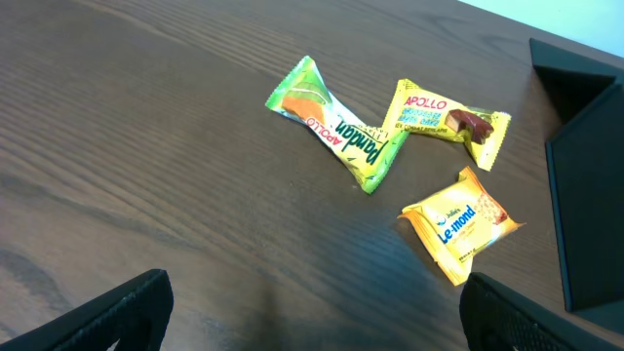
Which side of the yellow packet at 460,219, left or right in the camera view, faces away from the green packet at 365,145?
right
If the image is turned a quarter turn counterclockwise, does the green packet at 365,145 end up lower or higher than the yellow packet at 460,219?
lower
